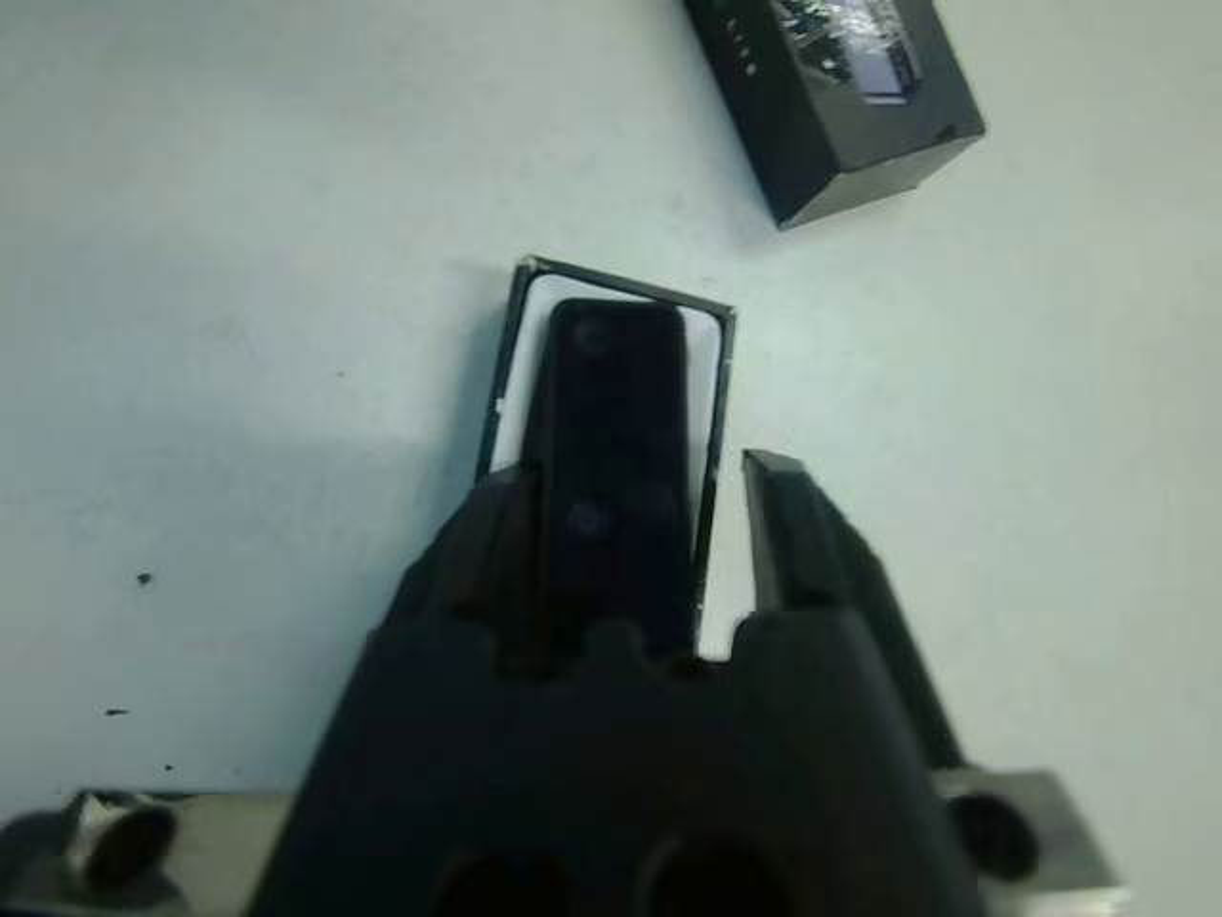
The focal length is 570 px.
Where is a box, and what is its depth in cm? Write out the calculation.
Position in the image: (846, 94)
Edges: (736, 120), (944, 34)
Apparent size = sqrt((944 - 736)^2 + (120 - 34)^2) = 225 px
Real size ≈ 5.8 cm
Depth = focal length * real size / apparent size = 570 * 5.8 / 225 = 14.7 cm
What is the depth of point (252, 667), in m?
0.12
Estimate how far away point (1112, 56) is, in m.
0.20
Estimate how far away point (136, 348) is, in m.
0.11
